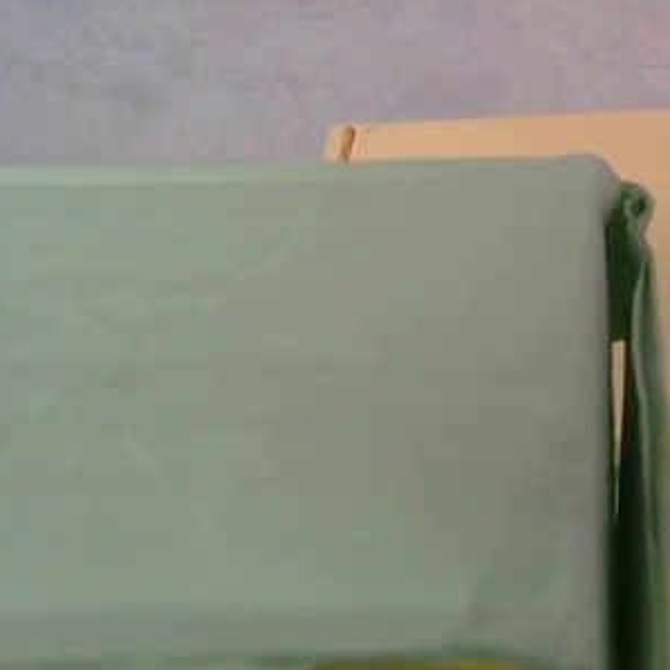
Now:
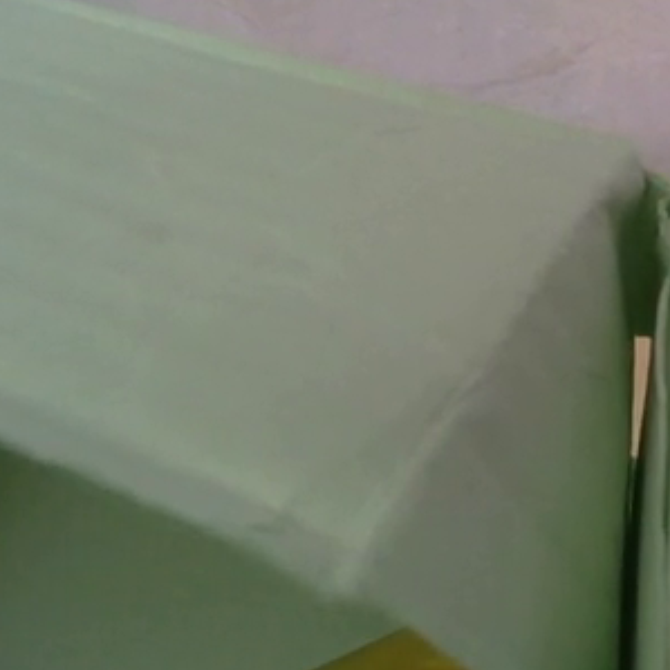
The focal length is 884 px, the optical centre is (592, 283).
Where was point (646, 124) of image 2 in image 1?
[467, 52]
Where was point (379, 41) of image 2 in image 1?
out of view
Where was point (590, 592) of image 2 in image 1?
on the gripper
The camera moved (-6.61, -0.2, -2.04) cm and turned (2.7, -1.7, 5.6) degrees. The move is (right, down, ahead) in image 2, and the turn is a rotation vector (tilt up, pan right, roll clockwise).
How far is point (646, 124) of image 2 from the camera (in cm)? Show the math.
In image 1: (467, 52)
Lens distortion: small
Corrected for the turn = (467, 52) rotated by (-2.7, 1.7, -5.6) degrees = (475, 109)
Disparity in x = 475 − 646 = -171 px
Pixels from centre = 475 − 592 = -117 px
Depth = (focal length × move right − pixels from centre × move ahead) ÷ disparity = (884 × (-6.61) − (-117) × (-2.04)) ÷ (-171) = (-5843.24 − 238.68) ÷ (-171) = -6081.92 ÷ (-171) = 35.6 cm
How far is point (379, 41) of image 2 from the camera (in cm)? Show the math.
In image 1: out of view, so can't triangulate
Depth by eye ≈ 42.3 cm
